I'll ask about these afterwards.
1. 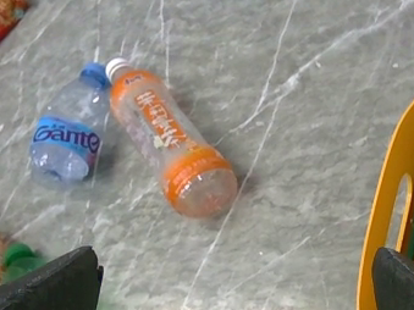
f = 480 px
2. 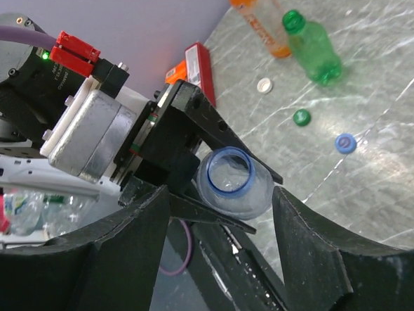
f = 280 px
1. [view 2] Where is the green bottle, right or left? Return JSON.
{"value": "right"}
